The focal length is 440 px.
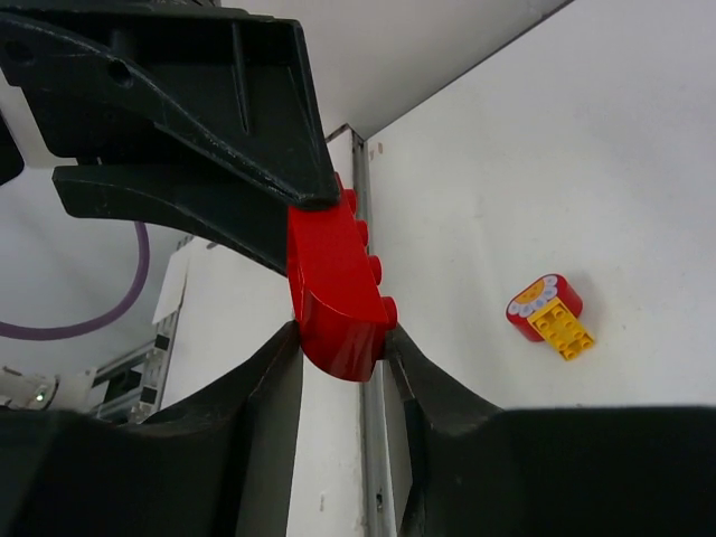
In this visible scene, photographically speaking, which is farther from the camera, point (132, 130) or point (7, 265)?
point (7, 265)

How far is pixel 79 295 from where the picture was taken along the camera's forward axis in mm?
1157

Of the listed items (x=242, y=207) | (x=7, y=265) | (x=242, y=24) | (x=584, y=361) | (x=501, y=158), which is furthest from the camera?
(x=7, y=265)

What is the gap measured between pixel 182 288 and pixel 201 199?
92.3 centimetres

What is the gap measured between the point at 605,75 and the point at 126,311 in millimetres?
1218

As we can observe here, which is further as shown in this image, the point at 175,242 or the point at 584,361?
the point at 175,242

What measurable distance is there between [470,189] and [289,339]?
49.7 centimetres

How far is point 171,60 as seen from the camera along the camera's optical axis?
161 mm

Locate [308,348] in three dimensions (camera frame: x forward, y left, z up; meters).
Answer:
(0.129, 0.015, -0.022)

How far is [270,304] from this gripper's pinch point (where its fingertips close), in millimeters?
627

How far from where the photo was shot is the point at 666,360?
0.348 m

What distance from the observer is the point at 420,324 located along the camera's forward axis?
529mm

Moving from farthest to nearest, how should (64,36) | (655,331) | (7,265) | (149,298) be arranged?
(149,298)
(7,265)
(655,331)
(64,36)

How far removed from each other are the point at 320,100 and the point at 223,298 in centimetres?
42.4

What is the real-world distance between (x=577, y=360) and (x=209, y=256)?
828 millimetres

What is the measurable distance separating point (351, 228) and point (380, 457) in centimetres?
41.2

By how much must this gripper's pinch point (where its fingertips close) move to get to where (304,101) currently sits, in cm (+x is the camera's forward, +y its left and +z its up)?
(1.0, 1.5, 8.1)

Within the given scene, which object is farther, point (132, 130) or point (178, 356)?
point (178, 356)

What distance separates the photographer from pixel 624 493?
3.0 cm

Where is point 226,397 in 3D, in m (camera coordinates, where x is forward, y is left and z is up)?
(0.083, 0.025, -0.024)

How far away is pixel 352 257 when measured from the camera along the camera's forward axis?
0.414ft

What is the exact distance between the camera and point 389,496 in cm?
44.9

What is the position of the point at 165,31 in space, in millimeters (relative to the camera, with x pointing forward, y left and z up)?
(155, 69, 85)

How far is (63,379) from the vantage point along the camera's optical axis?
1051 millimetres

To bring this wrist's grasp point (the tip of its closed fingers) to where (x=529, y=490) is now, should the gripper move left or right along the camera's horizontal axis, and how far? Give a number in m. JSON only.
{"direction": "right", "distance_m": 0.017}

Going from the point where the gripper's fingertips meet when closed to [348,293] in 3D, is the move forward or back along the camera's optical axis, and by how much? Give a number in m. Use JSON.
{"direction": "back", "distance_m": 0.030}

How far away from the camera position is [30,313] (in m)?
1.142
